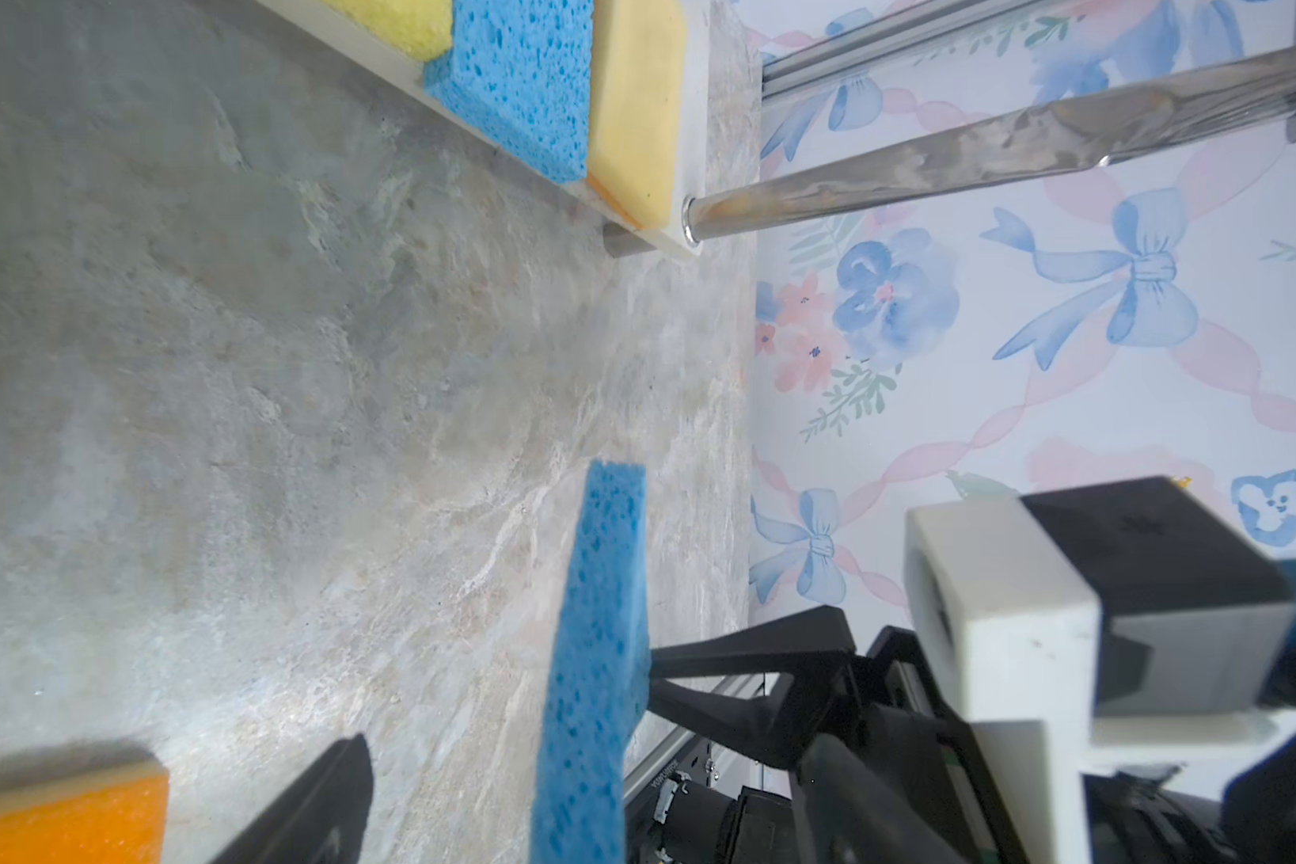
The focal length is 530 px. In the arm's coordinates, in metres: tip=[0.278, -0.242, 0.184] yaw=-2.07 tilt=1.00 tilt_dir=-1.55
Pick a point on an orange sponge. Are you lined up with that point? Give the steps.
Orange sponge: at (47, 853)
Where the gripper would land if lowered straight down: (201, 603)
Error right in the image ≈ -0.045 m
Error up in the image ≈ -0.053 m
Image right, in the arm's axes = (cos(yaw), sin(yaw)) = (cos(-2.07), sin(-2.07)) = (-0.479, -0.878)
Image up, in the arm's axes = (-sin(yaw), cos(yaw)) = (0.878, -0.479)
Move = error right × image right + error up × image up = -0.045 × (-0.479, -0.878) + (-0.053) × (0.878, -0.479) = (-0.025, 0.065) m
Goal = tip + move = (0.278, -0.242) + (-0.025, 0.065) = (0.253, -0.177) m
Distance to move = √((-0.025)² + 0.065²) = 0.070 m
Lined up (within 0.02 m)? 0.070 ≥ 0.02, so no
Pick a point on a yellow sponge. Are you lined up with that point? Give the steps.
Yellow sponge: at (416, 11)
Where the gripper would land if lowered straight down: (201, 603)
Error right in the image ≈ 0.035 m
Error up in the image ≈ 0.181 m
Image right, in the arm's axes = (cos(yaw), sin(yaw)) = (cos(-2.07), sin(-2.07)) = (-0.479, -0.878)
Image up, in the arm's axes = (-sin(yaw), cos(yaw)) = (0.878, -0.479)
Move = error right × image right + error up × image up = 0.035 × (-0.479, -0.878) + 0.181 × (0.878, -0.479) = (0.142, -0.117) m
Goal = tip + move = (0.278, -0.242) + (0.142, -0.117) = (0.420, -0.359) m
Distance to move = √(0.142² + (-0.117)²) = 0.184 m
Lined up (within 0.02 m)? 0.184 ≥ 0.02, so no
